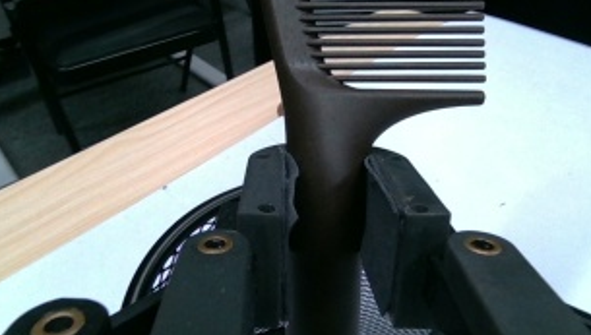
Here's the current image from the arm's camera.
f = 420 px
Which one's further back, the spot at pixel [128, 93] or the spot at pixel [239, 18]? spot at pixel [239, 18]
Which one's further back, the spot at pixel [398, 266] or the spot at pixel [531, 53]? spot at pixel [531, 53]
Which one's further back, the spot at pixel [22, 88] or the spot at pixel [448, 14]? spot at pixel [22, 88]
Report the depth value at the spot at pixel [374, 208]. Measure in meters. 0.095
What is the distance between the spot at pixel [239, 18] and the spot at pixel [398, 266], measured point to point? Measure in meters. 2.099
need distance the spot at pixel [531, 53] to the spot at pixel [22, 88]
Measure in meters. 1.711
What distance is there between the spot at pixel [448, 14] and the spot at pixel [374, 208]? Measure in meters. 0.051
